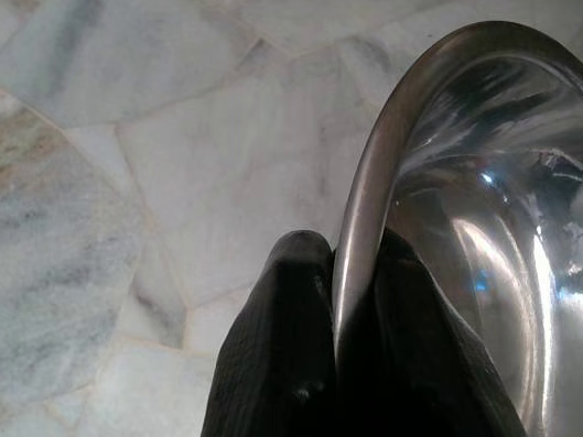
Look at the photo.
Prompt: Please report the distance between the lens and the spot at pixel [25, 215]. (in metres)
Response: 0.72 meters

Prompt: Of the spot at pixel [532, 80] and the spot at pixel [79, 360], which has the smaller depth?
Response: the spot at pixel [532, 80]

Prompt: How far is the spot at pixel [32, 378] from me, looking through this camera in metres?
Response: 0.68 meters

Prompt: Depth estimate for the spot at pixel [212, 232], please. (in metres)
Response: 0.72 meters

